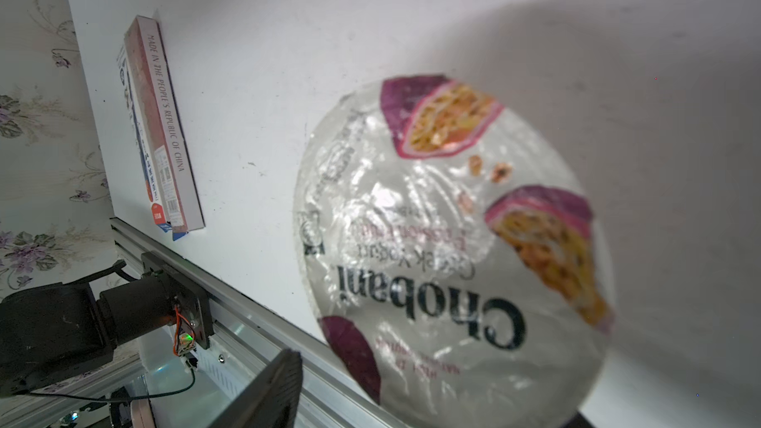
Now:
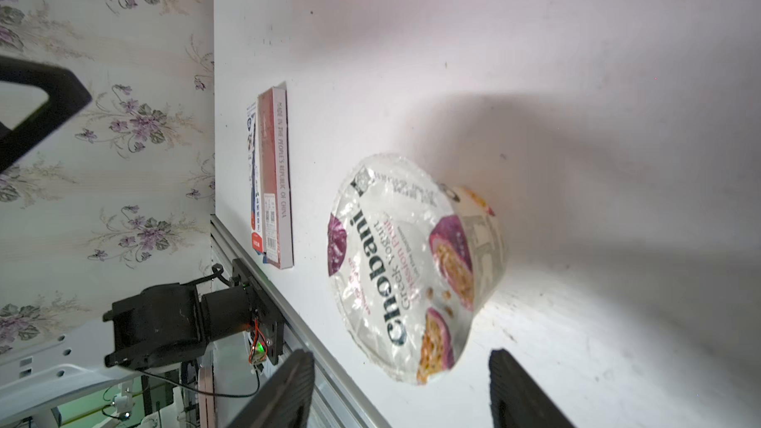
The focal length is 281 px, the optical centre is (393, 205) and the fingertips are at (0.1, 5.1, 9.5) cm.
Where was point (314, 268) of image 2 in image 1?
[229, 217]
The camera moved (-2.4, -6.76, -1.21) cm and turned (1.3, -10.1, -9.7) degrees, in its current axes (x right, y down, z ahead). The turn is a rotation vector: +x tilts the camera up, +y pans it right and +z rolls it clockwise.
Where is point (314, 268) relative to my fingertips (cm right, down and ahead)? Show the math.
In image 1: (229, 217)
Lens distortion: small
With the camera's turn undone = (229, 217) rotated by (-1.3, 10.1, 9.7) degrees = (289, 201)
Parallax in y = 201 − 268 = -67 px
Pixels from centre = 201 − 205 = -4 px
Depth = (focal length × move down − pixels from centre × move ahead) ÷ parallax = (281 × (-6.76) − (-4) × (-1.21)) ÷ (-67) = (-1899.56 − 4.84) ÷ (-67) = -1904.4 ÷ (-67) = 28.4 cm
Right of the camera ≈ -8.1 cm
Down from the camera ≈ 5.9 cm
Offset = (right, down, depth) − fingertips = (-8.1, 5.9, 28.4) − (0.1, 5.1, 9.5) = (-8.2, 0.8, 18.9) cm
If I closed now, would that point be between the fingertips? no
